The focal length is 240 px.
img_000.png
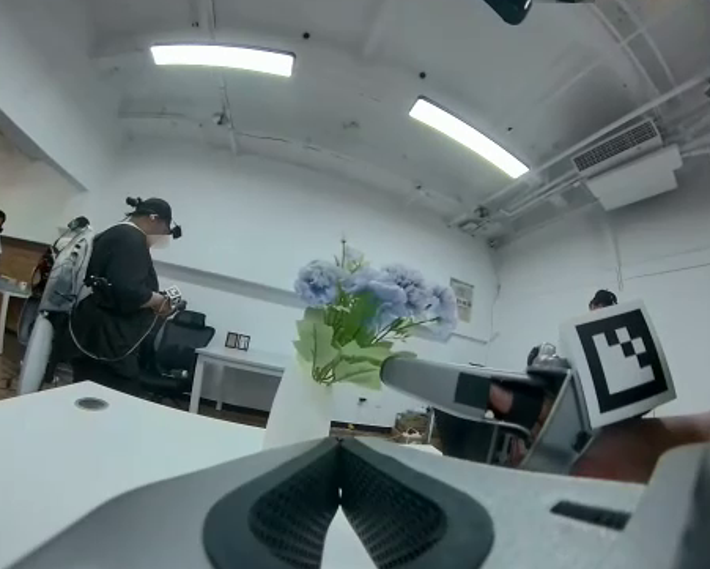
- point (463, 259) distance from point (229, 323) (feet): 10.5
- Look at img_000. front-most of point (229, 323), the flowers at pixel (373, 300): flowers at pixel (373, 300)
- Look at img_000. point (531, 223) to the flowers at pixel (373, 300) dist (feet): 12.6
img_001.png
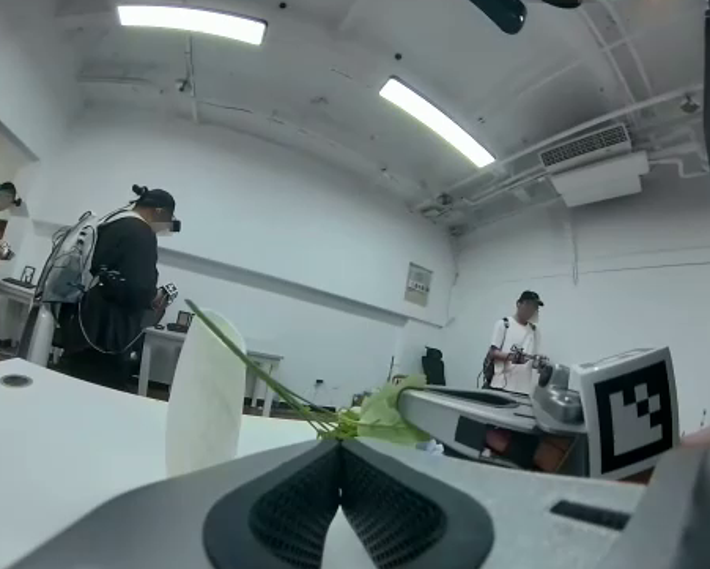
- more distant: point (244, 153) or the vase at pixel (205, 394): point (244, 153)
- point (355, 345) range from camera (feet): 9.4
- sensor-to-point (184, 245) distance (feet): 7.1
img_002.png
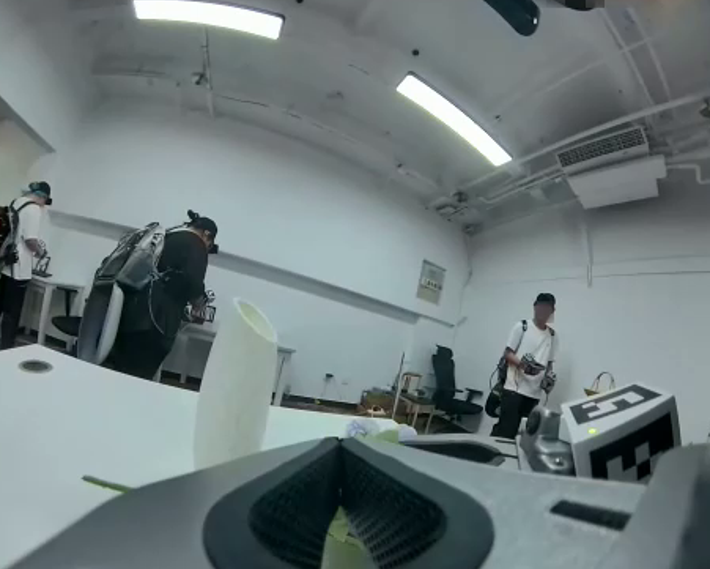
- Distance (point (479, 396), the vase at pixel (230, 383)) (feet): 10.8
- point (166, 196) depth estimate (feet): 6.9
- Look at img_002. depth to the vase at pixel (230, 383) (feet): 0.6
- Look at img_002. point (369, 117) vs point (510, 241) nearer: point (369, 117)
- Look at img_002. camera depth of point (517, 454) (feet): 0.4
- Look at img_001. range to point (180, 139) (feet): 7.2
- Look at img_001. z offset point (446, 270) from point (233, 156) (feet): 3.8
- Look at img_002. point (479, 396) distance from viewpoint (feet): 8.8
